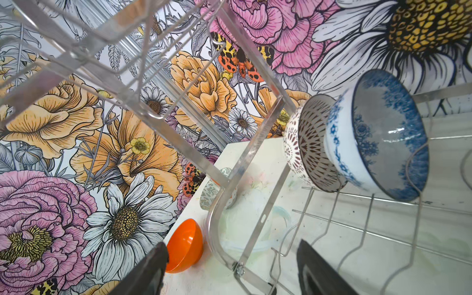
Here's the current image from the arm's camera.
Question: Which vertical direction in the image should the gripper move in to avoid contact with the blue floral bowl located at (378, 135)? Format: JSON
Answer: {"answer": "down"}

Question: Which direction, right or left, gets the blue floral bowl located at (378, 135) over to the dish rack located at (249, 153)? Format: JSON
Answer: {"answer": "left"}

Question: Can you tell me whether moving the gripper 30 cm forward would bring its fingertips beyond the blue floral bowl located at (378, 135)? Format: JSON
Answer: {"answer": true}

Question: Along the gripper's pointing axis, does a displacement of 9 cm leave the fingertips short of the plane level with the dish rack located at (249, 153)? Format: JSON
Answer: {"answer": true}

